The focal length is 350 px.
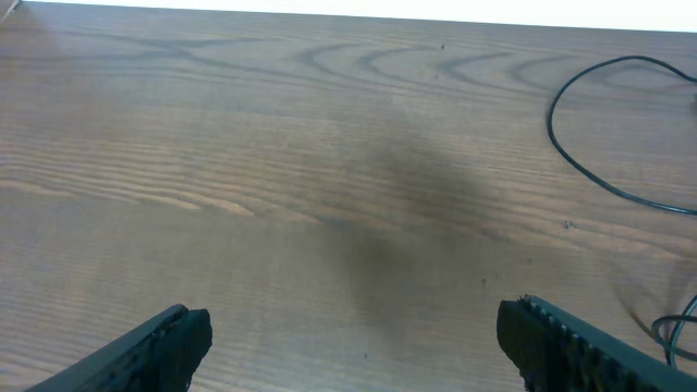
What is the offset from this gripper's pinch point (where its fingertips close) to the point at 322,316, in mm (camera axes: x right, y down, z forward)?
(-26, 79, 236)

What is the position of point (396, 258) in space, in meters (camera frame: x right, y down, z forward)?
(0.046, 0.062, 0.356)

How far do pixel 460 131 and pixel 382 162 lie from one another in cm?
10.5

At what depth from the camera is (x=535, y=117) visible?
436 mm

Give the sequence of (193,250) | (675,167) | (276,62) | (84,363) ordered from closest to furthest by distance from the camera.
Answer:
(84,363) → (193,250) → (675,167) → (276,62)

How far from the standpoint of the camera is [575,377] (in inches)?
2.64

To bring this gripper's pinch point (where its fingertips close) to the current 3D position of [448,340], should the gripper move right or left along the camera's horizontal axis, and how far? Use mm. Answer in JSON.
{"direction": "right", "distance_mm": 88}

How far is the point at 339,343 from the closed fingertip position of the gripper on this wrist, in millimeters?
245

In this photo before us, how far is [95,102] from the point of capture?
0.478 m

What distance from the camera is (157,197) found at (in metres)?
0.401

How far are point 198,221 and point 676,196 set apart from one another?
517mm

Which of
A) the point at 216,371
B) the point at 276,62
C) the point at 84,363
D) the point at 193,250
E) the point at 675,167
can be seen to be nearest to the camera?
the point at 84,363

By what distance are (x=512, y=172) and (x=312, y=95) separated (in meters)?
0.267

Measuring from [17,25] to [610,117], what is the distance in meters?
0.885

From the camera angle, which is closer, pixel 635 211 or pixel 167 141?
pixel 635 211

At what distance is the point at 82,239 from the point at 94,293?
0.068 metres

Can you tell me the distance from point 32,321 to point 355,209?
1.097 ft

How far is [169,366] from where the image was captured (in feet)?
0.271

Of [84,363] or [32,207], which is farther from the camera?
[32,207]

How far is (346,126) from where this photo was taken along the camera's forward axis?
440mm

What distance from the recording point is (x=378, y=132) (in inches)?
17.07

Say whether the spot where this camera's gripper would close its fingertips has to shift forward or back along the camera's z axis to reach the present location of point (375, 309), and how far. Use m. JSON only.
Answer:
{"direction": "forward", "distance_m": 0.237}

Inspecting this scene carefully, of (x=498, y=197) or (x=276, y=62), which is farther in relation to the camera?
(x=276, y=62)

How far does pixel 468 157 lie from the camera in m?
0.411

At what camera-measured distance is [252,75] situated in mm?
491

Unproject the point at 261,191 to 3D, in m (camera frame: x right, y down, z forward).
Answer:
(-0.101, -0.006, 0.400)

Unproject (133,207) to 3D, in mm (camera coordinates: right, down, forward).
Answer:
(-246, 12, 396)
